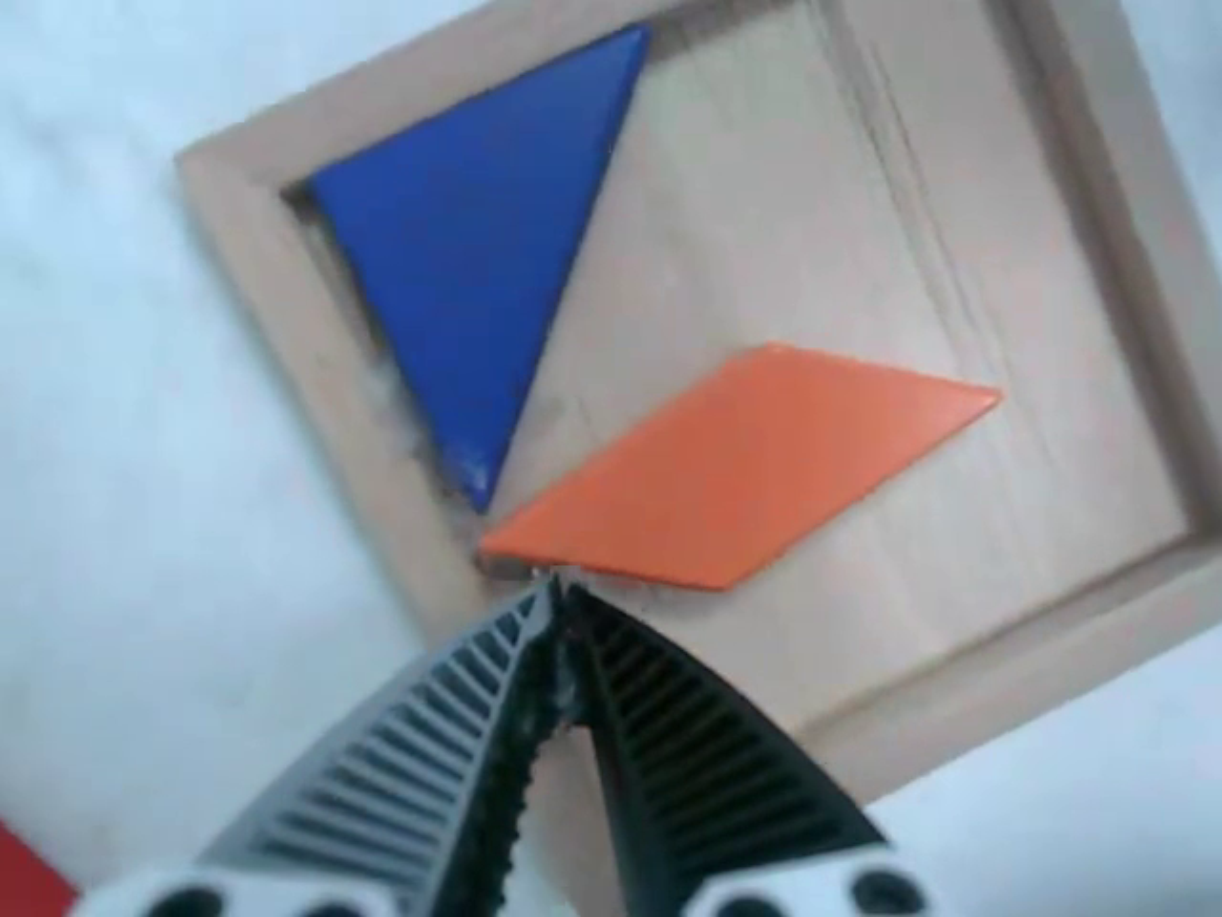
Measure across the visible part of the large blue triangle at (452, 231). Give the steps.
Real size ≈ 3.9 cm
Endpoints: (311, 182), (567, 271)
Size in pixels = √((567 - 311)² + (271 - 182)²) = 271 px
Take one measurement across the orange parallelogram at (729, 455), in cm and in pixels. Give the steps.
Real size ≈ 3.0 cm
Endpoints: (684, 390), (792, 547)
Size in pixels = √((792 - 684)² + (547 - 390)²) = 191 px
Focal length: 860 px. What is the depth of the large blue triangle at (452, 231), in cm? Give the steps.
Depth = focal length · real size / size in pixels = 860 · 3.9 / 271 = 12.4 cm
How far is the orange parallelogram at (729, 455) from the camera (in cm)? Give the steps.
Depth = focal length · real size / size in pixels = 860 · 3.0 / 191 = 13.5 cm
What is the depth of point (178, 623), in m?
0.133
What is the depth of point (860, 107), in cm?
13.2
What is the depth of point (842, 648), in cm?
14.0
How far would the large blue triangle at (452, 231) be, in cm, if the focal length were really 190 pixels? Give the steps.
Depth = focal length · real size / size in pixels = 190 · 3.9 / 271 = 2.7 cm
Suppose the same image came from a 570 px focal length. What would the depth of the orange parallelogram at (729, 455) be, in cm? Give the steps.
Depth = focal length · real size / size in pixels = 570 · 3.0 / 191 = 9.0 cm
